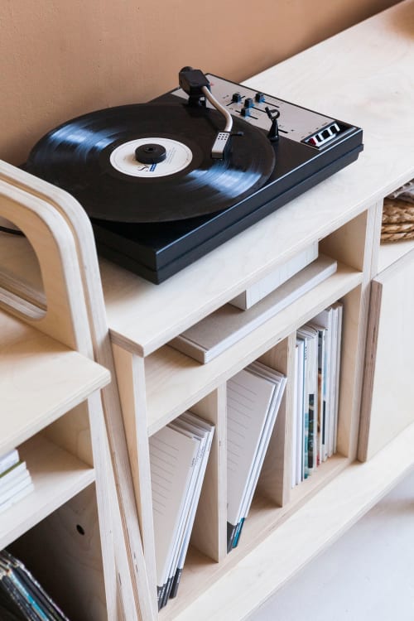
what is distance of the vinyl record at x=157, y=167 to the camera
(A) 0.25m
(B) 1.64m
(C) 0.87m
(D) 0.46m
B
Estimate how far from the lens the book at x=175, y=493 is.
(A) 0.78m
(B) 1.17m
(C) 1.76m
C
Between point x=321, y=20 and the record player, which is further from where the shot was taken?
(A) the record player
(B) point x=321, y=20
B
